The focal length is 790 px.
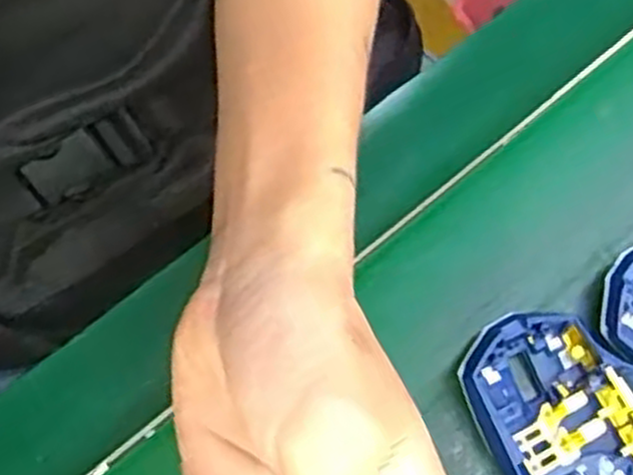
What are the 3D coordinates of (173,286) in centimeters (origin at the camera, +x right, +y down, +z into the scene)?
(-6.0, 2.1, 35.7)

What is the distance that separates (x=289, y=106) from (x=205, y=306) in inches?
2.85

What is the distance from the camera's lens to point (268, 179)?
9.79 inches

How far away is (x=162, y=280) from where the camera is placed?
1.180ft

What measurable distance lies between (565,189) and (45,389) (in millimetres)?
247

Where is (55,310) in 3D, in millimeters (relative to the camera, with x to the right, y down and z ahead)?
(-122, 35, 403)

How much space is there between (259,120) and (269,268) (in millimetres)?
68

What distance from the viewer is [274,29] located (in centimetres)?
28.6

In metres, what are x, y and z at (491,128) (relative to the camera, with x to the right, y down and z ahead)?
(0.085, -0.052, 0.372)

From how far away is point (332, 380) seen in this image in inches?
7.33

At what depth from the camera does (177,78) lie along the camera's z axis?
0.37 metres

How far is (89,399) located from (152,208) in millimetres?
91

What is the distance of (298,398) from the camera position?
18.6cm

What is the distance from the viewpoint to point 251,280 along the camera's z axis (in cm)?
22.3

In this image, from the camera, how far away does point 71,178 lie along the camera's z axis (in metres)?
0.36

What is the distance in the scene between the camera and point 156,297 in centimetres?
36.0

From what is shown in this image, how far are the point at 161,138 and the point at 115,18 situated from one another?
6.4 cm
